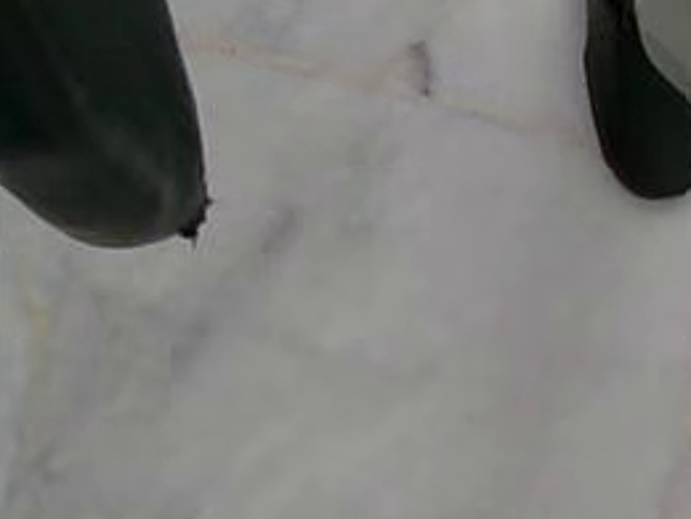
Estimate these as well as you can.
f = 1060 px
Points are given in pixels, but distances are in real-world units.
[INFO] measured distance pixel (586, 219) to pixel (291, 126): 0.184 metres.
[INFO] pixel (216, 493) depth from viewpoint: 0.656 metres.
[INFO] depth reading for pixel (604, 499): 0.612 metres.
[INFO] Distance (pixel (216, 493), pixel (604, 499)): 0.235 metres.
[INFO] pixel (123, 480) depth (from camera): 0.666 metres.
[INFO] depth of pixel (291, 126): 0.651 metres.
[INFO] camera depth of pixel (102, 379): 0.670 metres.
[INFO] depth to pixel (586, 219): 0.617 metres.
